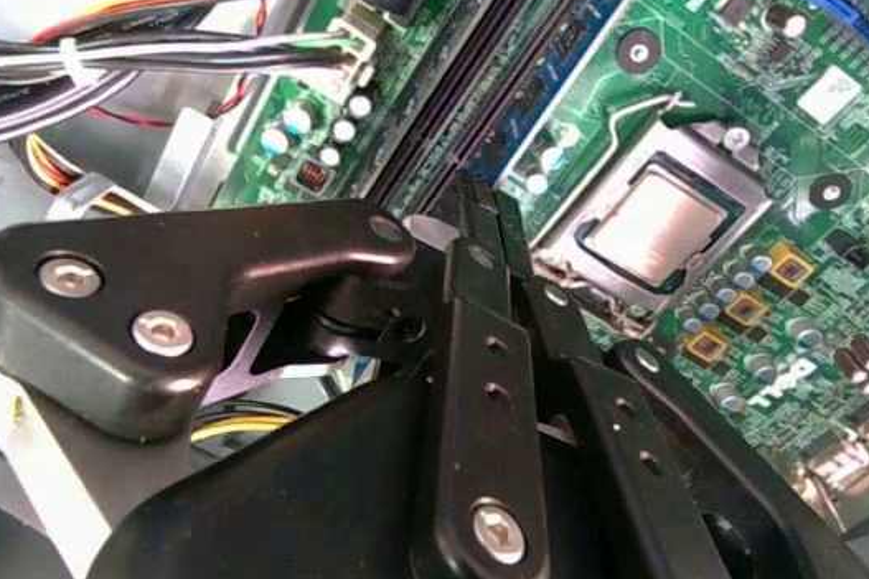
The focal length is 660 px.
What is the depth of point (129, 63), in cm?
13.2
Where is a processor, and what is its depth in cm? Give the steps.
Pixel: (652, 223)
Opposite edges: (618, 267), (692, 189)
Size in the image = √((692 - 618)² + (267 - 189)²) = 108 px
Physical size ≈ 3.2 cm
Depth = focal length · physical size / size in the image = 660 · 3.2 / 108 = 19.6 cm
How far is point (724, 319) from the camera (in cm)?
21.9
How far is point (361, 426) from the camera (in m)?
0.080
